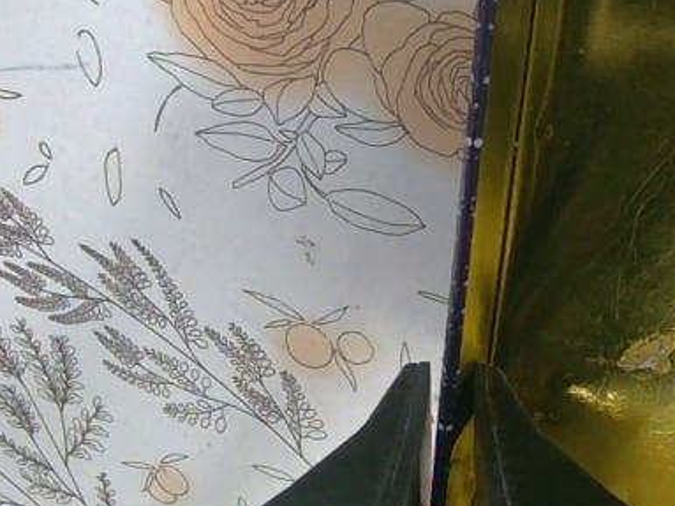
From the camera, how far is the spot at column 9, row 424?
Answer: Relative to the camera, the spot at column 9, row 424 sits at a depth of 0.213 metres.
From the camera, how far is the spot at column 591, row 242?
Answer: Relative to the camera, the spot at column 591, row 242 sits at a depth of 0.144 metres.
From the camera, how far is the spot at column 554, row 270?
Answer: Relative to the camera, the spot at column 554, row 270 sits at a depth of 0.149 metres.
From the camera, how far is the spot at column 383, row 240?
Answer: Relative to the camera, the spot at column 383, row 240 sits at a depth of 0.156 metres.
